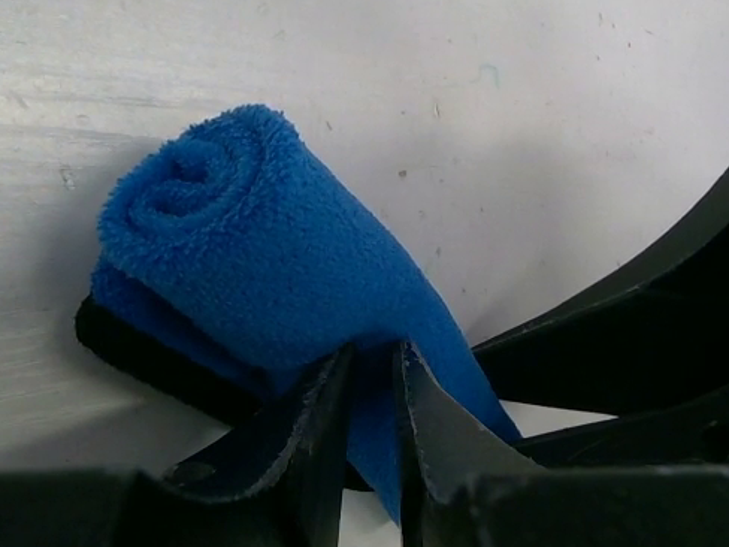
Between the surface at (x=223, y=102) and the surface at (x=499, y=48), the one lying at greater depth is the surface at (x=499, y=48).
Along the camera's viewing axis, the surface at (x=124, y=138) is 13.2 cm out.
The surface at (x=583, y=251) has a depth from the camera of 27.8 cm.
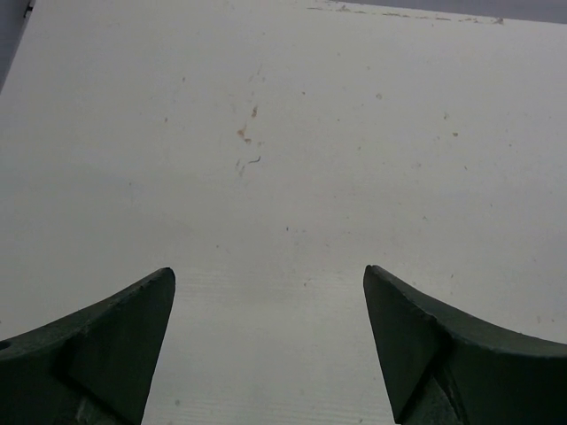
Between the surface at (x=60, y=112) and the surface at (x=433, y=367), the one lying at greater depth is the surface at (x=60, y=112).
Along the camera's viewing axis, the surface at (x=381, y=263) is 37.6 cm out.
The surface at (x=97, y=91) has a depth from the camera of 42.2 cm.
